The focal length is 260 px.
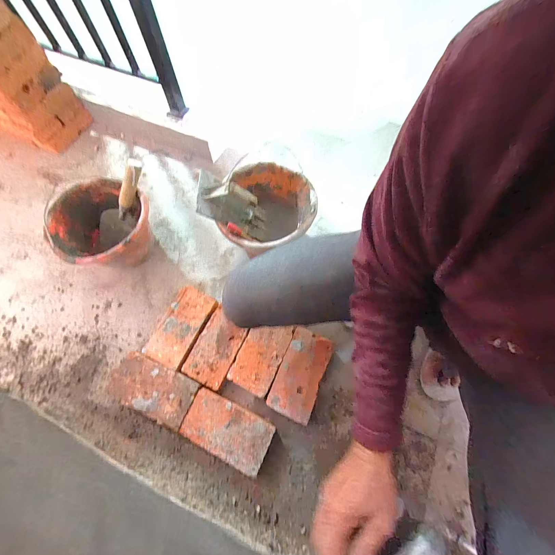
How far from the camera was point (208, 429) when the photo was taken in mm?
568

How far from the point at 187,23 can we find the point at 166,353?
0.729m

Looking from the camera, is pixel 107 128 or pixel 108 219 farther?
pixel 107 128

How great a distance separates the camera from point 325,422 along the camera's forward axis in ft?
2.037

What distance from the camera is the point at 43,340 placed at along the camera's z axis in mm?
665

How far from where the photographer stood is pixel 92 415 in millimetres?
612

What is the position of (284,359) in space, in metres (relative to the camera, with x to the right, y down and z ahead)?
(0.016, 0.191, 0.623)

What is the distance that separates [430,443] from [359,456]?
38.1 centimetres

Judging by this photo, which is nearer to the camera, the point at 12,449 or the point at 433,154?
the point at 433,154

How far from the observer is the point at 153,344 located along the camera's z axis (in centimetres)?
62.8

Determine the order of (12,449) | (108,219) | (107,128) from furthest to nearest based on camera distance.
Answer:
(107,128), (108,219), (12,449)

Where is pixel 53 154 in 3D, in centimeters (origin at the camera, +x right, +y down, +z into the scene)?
(-74.1, -40.7, 84.0)

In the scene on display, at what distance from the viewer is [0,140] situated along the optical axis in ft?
2.770

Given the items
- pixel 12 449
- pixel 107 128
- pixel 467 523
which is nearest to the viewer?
pixel 12 449

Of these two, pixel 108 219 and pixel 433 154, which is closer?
pixel 433 154

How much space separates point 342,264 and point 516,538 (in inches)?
16.63

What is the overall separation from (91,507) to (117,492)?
57 millimetres

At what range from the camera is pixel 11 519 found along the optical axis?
0.288m

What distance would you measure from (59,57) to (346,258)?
102.3cm

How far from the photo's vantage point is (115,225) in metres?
0.691

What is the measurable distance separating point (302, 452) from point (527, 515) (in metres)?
0.362

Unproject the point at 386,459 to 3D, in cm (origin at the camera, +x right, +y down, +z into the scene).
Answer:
(12.9, 21.5, 32.4)

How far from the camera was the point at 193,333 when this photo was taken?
63.9 centimetres
